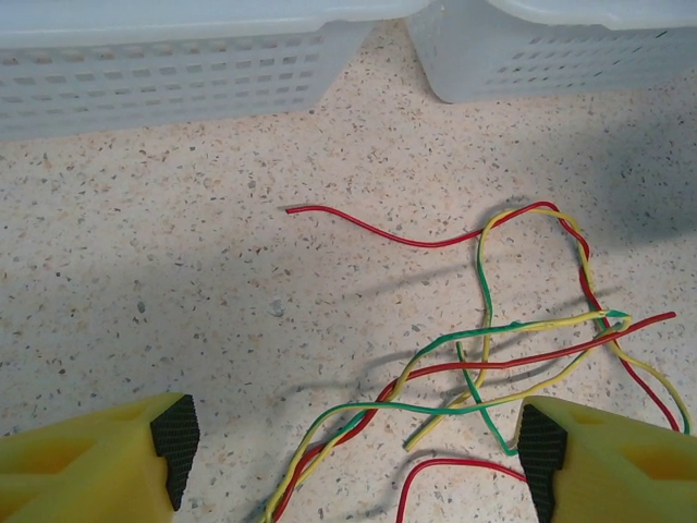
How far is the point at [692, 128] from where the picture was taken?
roughly 32 centimeters
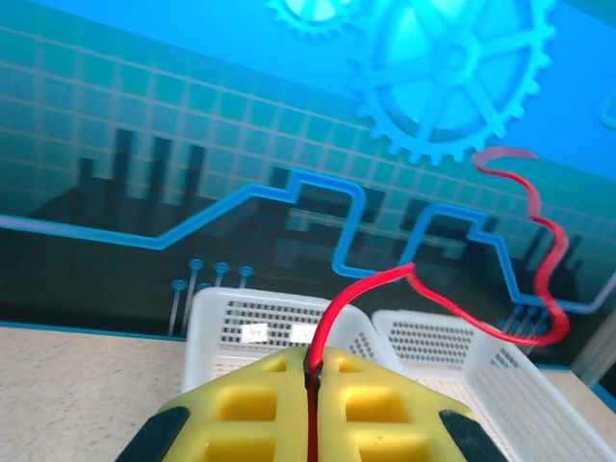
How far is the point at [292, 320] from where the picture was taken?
roughly 57 centimeters
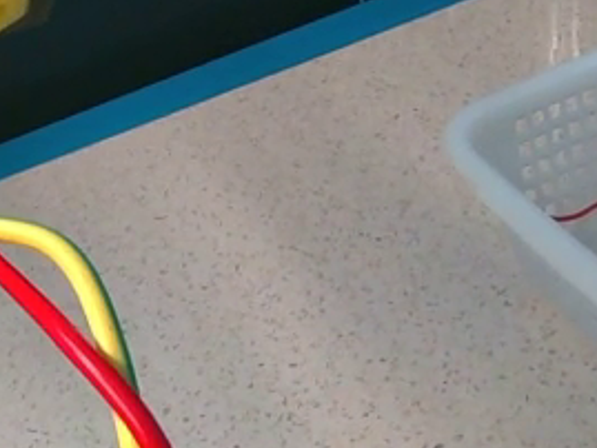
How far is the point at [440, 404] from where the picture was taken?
roughly 46 centimeters
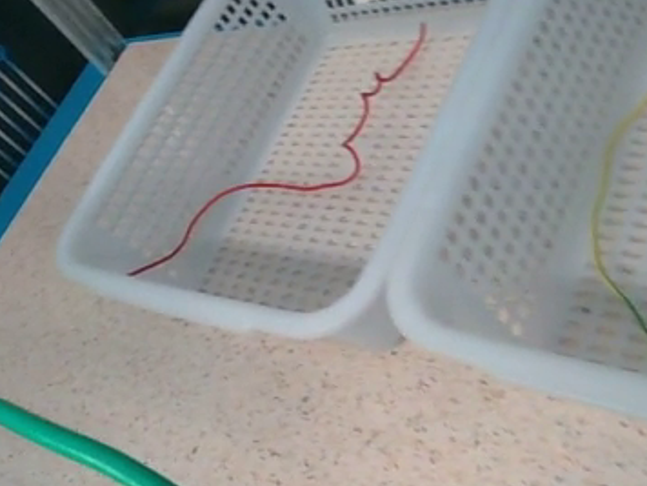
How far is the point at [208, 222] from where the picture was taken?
roughly 56 centimeters
